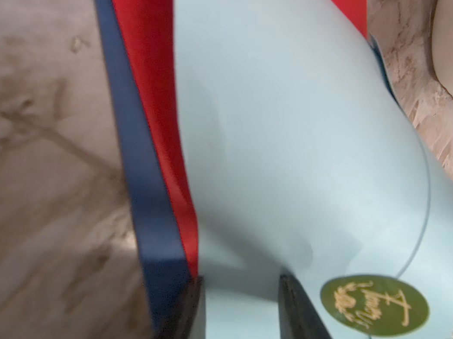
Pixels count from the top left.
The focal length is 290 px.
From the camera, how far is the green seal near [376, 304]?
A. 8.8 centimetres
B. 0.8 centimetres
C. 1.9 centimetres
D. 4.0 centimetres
A.
